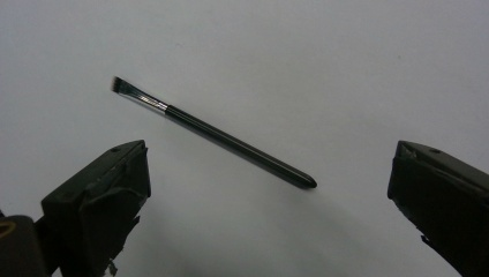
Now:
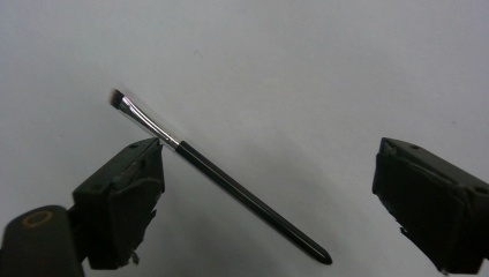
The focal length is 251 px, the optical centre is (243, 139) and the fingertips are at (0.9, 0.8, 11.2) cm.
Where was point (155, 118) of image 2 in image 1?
[148, 93]
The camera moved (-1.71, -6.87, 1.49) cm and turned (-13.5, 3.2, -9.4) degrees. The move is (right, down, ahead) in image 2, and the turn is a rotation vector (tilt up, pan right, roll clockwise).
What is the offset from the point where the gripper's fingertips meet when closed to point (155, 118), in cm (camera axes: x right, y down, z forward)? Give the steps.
Same point in image 1: (148, 93)
Lens distortion: small
Without the rotation = (148, 93) rotated by (13.5, -3.2, 9.4) degrees = (138, 8)
Parallax in y = 8 - 118 = -110 px
Pixels from centre = 8 - 139 = -131 px
Depth = (focal length * move down - pixels from centre * move ahead) / parallax = (251 * (-6.87) - (-131) * 1.49) / (-110) = (-1724.37 - (-195.19)) / (-110) = -1529.18 / (-110) = 13.9 cm
Right of the camera = (x - centre x) * depth / focal length = (155 - 243) * 13.9 / 251 = -4.9 cm
Down from the camera = (y - centre y) * depth / focal length = (118 - 139) * 13.9 / 251 = -1.2 cm
From the fingertips = (right, down, depth) - fingertips = (-4.9, -1.2, 13.9) - (0.9, 0.8, 11.2) = (-5.8, -2.0, 2.7) cm
Would closing now pinch that exact spot? no
